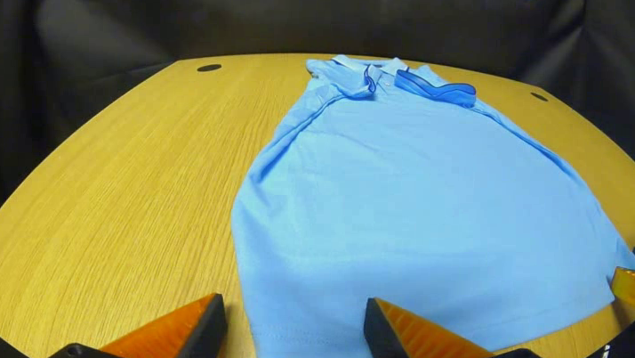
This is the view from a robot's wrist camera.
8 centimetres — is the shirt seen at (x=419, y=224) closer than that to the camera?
No
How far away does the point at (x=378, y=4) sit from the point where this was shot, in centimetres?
55.6 centimetres
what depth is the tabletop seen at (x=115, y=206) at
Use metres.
0.191 metres
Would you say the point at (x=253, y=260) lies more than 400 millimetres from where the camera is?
No
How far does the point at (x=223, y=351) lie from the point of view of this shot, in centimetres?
11.7 centimetres
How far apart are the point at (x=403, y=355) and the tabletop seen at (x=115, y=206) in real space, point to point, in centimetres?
23.3 centimetres
